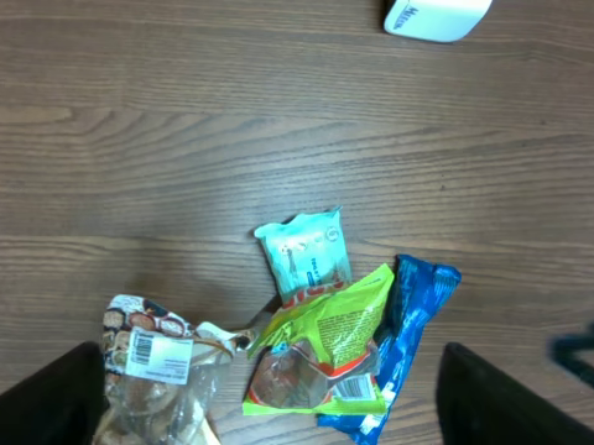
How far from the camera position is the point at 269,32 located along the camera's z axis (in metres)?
0.405

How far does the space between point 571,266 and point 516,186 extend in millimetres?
109

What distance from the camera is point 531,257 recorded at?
1.487 feet

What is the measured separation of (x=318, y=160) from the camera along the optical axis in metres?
0.410

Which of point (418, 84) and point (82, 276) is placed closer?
point (82, 276)

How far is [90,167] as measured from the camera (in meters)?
0.365

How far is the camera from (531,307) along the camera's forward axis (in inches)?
17.76

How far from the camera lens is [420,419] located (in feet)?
1.382

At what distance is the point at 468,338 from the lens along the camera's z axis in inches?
17.12

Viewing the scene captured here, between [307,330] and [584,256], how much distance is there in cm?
34.3

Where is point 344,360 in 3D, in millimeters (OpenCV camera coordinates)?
(37, 109, 319)

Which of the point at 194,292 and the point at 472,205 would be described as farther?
the point at 472,205

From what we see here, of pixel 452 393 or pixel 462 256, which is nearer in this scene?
pixel 452 393

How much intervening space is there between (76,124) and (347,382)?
0.350m

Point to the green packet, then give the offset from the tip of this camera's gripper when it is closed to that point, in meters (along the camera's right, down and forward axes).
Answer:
(326, 340), offset (0.031, 0.059, 0.225)

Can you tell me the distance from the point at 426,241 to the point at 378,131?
0.125 m

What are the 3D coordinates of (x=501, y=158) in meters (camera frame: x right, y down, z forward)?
(0.220, -0.069, 0.451)

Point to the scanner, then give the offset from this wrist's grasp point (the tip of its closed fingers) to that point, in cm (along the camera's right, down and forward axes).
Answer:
(436, 19), offset (14.3, -23.2, 30.5)

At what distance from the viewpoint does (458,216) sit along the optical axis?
438 mm

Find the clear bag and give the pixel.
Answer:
[154,372]
